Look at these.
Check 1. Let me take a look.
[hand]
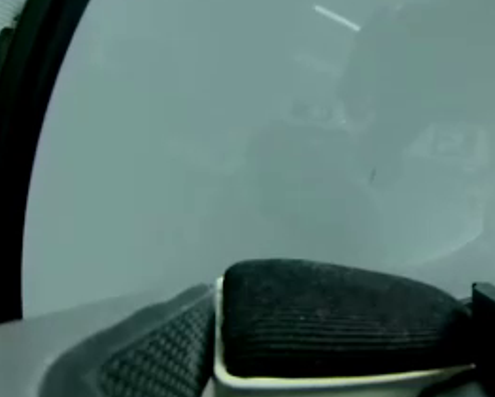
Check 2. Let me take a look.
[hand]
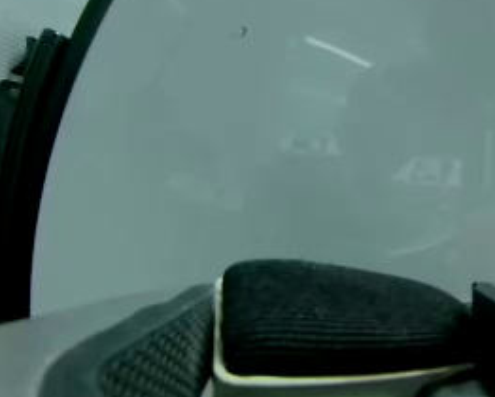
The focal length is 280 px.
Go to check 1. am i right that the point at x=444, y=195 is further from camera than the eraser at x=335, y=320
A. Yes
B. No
A. Yes
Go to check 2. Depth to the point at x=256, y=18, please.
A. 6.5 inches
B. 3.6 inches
A. 6.5 inches
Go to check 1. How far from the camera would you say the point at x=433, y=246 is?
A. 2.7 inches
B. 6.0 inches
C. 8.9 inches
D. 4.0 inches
B. 6.0 inches
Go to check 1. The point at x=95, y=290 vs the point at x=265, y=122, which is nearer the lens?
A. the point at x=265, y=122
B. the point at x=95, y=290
A. the point at x=265, y=122
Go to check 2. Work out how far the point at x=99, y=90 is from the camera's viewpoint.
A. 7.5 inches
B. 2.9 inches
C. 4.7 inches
A. 7.5 inches
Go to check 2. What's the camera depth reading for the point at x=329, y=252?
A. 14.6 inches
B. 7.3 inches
B. 7.3 inches
